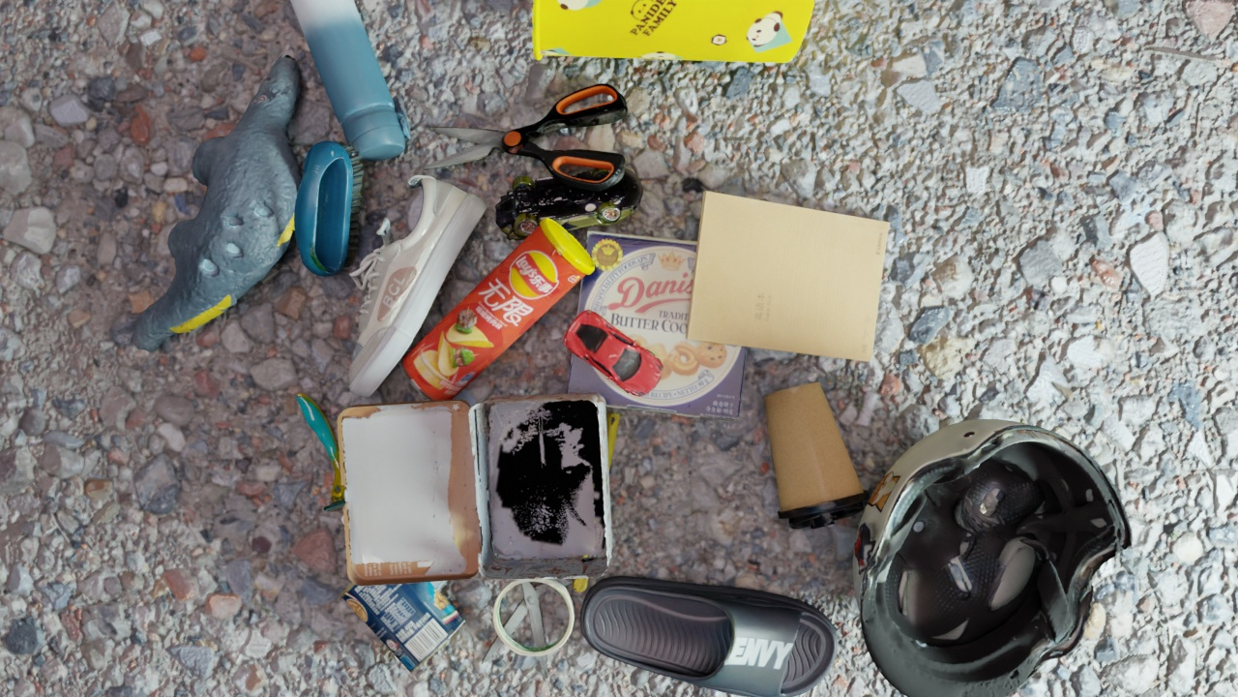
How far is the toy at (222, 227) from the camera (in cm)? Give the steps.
Edges: (287, 55), (192, 330)
Physical size across the line of sight ≈ 30.7 cm
Apparent size = √((287 − 192)² + (330 − 55)²) = 291 px
Focal length ≈ 890 px
Depth = focal length × physical size ÷ apparent size = 890 × 30.7 ÷ 291 = 93.9 cm
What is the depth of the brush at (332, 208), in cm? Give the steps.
Edges: (337, 142), (316, 274)
Physical size across the line of sight ≈ 13.8 cm
Apparent size = √((337 − 316)² + (274 − 142)²) = 134 px
Depth = focal length × physical size ÷ apparent size = 890 × 13.8 ÷ 134 = 91.7 cm
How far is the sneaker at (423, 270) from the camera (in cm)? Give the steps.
Edges: (461, 189), (349, 390)
Physical size across the line of sight ≈ 23.9 cm
Apparent size = √((461 − 349)² + (390 − 189)²) = 230 px
Depth = focal length × physical size ÷ apparent size = 890 × 23.9 ÷ 230 = 92.5 cm
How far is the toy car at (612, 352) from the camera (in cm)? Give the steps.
Edges: (570, 323), (656, 385)
Physical size across the line of sight ≈ 10.7 cm
Apparent size = √((656 − 570)² + (385 − 323)²) = 106 px
Depth = focal length × physical size ÷ apparent size = 890 × 10.7 ÷ 106 = 89.8 cm
